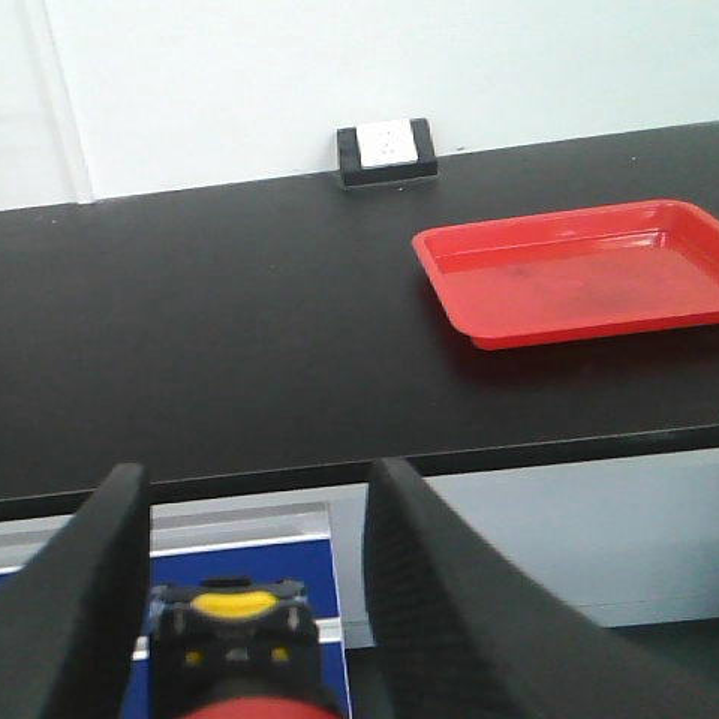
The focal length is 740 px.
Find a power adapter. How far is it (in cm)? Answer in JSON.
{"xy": [391, 150], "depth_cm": 116.1}
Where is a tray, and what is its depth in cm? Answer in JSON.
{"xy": [647, 265], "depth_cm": 81.7}
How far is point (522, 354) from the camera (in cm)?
70.2
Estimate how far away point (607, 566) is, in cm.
122.4
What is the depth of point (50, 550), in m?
0.09
